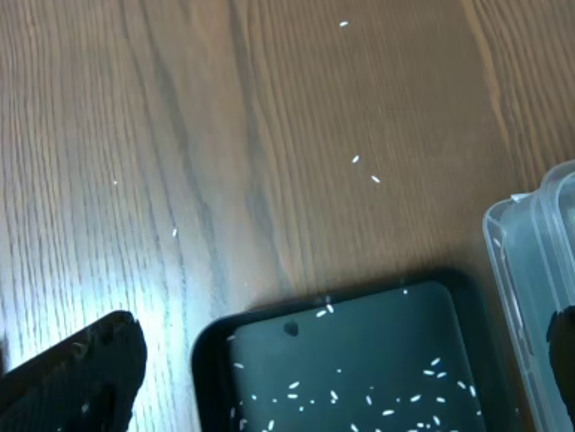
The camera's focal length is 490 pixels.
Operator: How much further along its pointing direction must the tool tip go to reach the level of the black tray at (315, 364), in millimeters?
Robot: 164 mm
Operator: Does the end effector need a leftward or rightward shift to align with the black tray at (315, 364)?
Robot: left
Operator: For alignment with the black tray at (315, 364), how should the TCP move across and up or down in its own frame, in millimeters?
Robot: left 19 mm, down 193 mm
